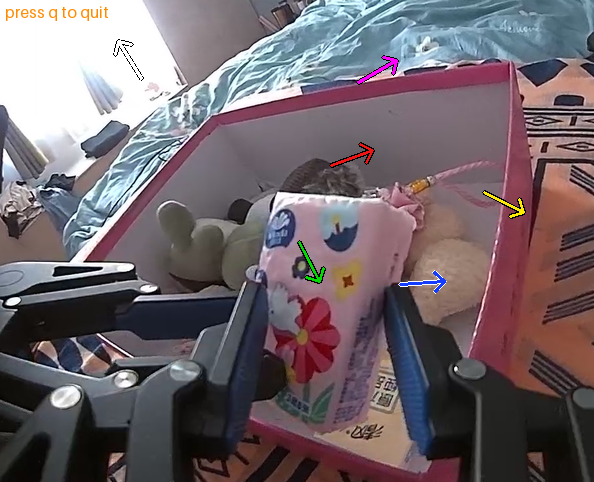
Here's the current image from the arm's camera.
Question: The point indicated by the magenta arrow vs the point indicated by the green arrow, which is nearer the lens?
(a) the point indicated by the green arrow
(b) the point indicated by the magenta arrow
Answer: (a)

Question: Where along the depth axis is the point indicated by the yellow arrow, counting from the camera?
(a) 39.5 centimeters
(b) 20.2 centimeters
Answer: (b)

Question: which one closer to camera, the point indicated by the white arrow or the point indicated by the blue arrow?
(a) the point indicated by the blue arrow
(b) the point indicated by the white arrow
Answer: (a)

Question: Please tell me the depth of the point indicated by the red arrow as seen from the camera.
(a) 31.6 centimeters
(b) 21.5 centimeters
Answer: (a)

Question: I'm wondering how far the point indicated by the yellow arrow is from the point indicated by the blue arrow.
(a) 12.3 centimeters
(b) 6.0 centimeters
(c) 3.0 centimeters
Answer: (b)

